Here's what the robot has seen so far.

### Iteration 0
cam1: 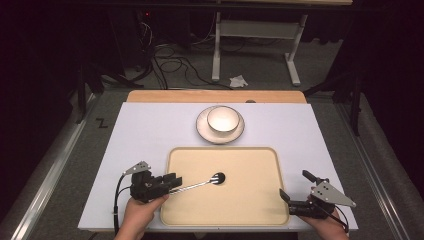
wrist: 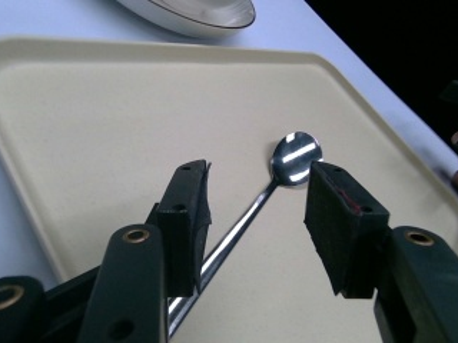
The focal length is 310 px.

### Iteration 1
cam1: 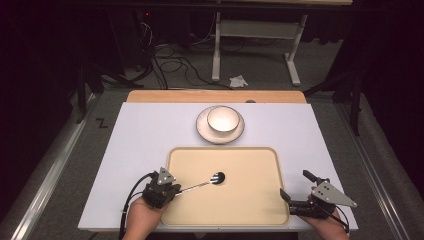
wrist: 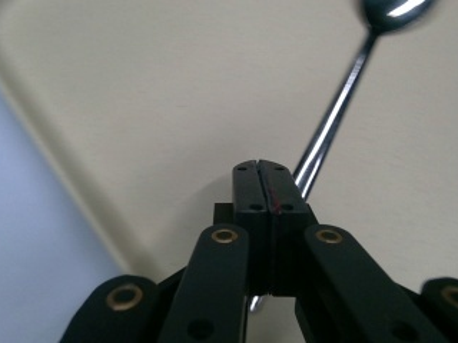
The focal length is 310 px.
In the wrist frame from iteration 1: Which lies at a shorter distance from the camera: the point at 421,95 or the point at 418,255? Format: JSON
{"answer": "point at 418,255"}

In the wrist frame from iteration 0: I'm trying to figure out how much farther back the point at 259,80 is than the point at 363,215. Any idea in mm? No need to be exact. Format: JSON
{"answer_mm": 222}

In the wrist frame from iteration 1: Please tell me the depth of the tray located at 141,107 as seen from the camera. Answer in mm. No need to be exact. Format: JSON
{"answer_mm": 127}

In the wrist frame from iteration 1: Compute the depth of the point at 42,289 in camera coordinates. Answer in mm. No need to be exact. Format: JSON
{"answer_mm": 104}

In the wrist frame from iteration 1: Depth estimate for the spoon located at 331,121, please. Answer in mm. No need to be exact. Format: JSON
{"answer_mm": 128}

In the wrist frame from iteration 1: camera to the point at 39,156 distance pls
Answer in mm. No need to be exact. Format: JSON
{"answer_mm": 122}

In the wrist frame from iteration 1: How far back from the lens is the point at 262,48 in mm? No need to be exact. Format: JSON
{"answer_mm": 141}

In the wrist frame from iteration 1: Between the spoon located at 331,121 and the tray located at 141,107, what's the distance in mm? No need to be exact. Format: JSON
{"answer_mm": 79}

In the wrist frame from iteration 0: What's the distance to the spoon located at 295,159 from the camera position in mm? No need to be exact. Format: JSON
{"answer_mm": 229}

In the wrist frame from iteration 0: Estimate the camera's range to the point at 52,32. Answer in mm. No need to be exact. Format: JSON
{"answer_mm": 197}

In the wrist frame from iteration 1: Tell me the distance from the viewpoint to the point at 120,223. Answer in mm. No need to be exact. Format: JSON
{"answer_mm": 109}

